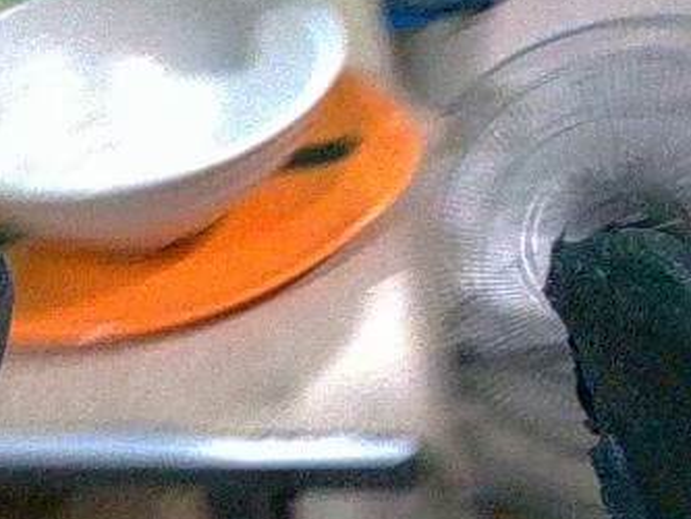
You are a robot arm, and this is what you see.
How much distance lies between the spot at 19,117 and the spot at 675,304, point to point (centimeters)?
30.4 centimeters
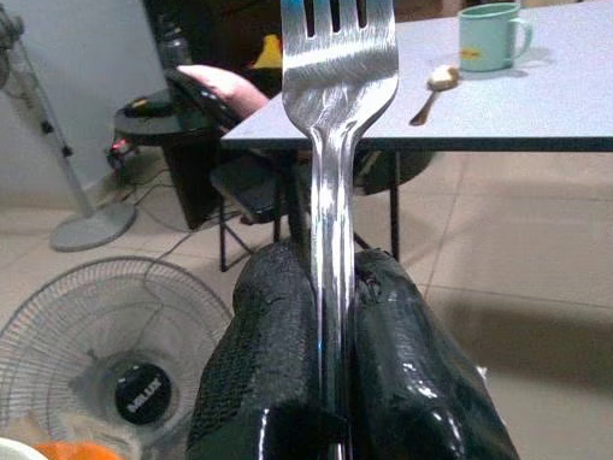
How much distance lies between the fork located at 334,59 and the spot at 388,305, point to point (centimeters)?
7.0 centimeters
